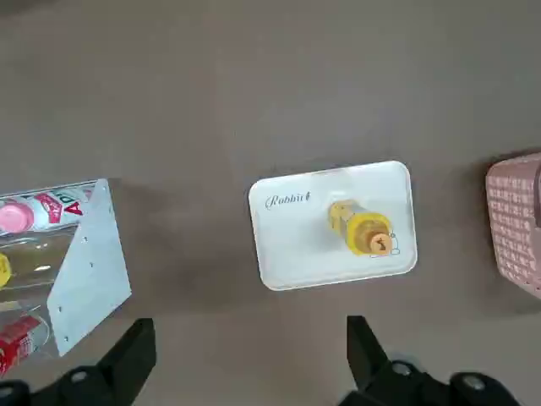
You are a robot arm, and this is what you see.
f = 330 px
Horizontal alignment with the yellow bottle @ column 365, row 230 requires moving which way, left or right? -> right
From the fingertips, how far forward (along the gripper axis) is the yellow bottle @ column 365, row 230? No need to be exact. -> around 293mm
